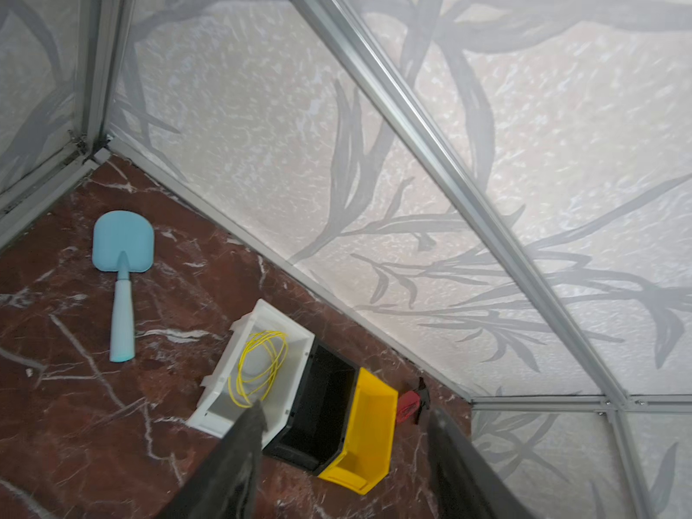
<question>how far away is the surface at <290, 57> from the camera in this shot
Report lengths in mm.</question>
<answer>336</answer>
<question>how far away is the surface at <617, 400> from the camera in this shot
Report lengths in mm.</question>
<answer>716</answer>
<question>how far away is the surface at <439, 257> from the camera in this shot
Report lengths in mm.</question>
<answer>538</answer>
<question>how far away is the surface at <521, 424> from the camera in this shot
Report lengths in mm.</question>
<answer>896</answer>
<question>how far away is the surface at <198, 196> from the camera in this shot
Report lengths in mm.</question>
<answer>552</answer>
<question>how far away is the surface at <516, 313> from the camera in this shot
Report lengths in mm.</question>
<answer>612</answer>
